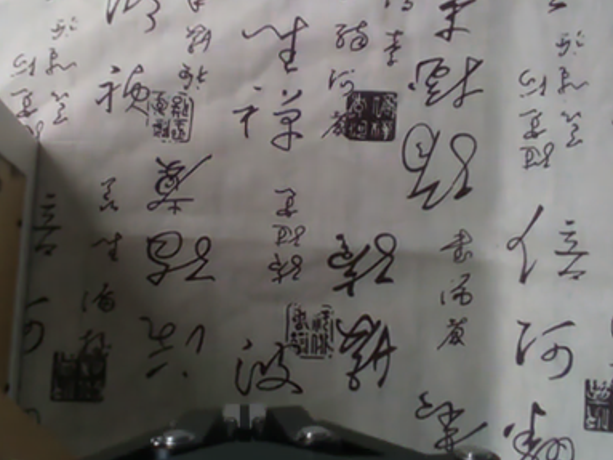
Q1. the depth at the point at (276, 119)?
A1. 43.6 centimetres

Q2. Tell me how far into the scene the point at (290, 29) sits, measured from the camera.
A2. 44.0 centimetres

Q3. Please tell me the depth of the point at (234, 281) as seen from the camera.
A3. 42.7 centimetres

Q4. Estimate the distance from the camera to the point at (226, 129).
A4. 43.5 centimetres

Q5. How far are the point at (290, 29) and the point at (487, 322) from each other?
A5. 21.0 centimetres

Q6. Distance from camera to the point at (487, 322): does it exceed 32 centimetres? (Y/N)
A6. Y

